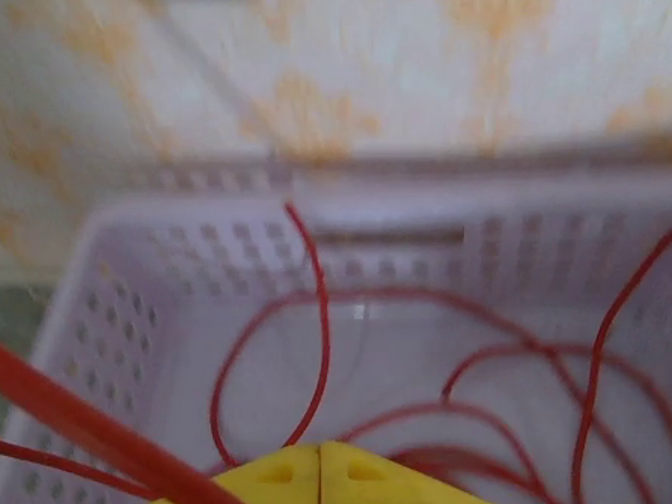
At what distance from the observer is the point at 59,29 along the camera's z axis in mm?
212

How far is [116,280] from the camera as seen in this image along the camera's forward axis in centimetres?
26.0

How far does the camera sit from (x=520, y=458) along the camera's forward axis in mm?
242

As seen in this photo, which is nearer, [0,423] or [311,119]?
[311,119]

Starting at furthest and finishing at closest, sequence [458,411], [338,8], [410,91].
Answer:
[458,411] → [410,91] → [338,8]

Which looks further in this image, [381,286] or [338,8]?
[381,286]

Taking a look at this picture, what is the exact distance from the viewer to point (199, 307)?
303 millimetres

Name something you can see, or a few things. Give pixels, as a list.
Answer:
- red strand [61, 408]

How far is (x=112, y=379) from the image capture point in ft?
0.831

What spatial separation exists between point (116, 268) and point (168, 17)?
0.113 metres

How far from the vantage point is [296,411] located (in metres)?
0.271

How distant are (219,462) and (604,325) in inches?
7.06

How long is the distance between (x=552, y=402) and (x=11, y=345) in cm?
28.7

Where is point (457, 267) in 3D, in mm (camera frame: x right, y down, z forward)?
(53, 7, 260)

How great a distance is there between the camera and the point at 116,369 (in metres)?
0.257

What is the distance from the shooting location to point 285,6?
193mm

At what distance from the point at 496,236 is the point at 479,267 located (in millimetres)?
22

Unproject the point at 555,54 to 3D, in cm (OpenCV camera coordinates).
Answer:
(7.2, -6.5, 19.5)
